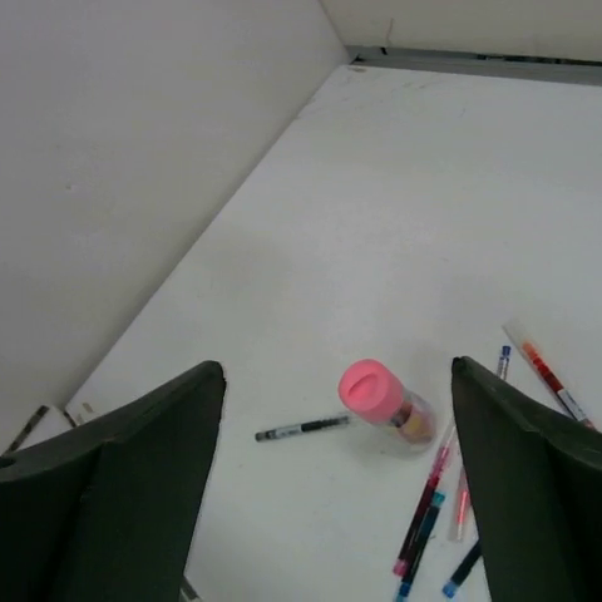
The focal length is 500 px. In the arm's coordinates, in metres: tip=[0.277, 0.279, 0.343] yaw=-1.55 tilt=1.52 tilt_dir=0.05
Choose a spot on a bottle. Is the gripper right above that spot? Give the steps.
Bottle: pixel (384, 401)
Where the gripper would land: (525, 547)
Gap right in the picture ≈ -0.061 m
Gap up in the picture ≈ 0.083 m
Picture right, in the arm's axes = (cos(yaw), sin(yaw)) = (cos(-1.55), sin(-1.55)) = (0.021, -1.000)
Picture up, in the arm's axes = (-sin(yaw), cos(yaw)) = (1.000, 0.021)
Move = gap right × picture right + gap up × picture up = -0.061 × (0.021, -1.000) + 0.083 × (1.000, 0.021) = (0.082, 0.063) m
Target = tip + move = (0.277, 0.279) + (0.082, 0.063) = (0.359, 0.342) m
Distance to move = √(0.082² + 0.063²) = 0.103 m
Lined up (within 0.02 m)? 0.103 ≥ 0.02, so no
